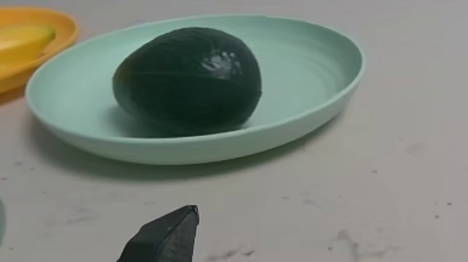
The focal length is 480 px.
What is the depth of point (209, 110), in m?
0.22
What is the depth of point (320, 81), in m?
0.28
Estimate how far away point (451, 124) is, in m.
0.26
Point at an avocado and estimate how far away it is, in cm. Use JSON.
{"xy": [186, 79], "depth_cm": 21.2}
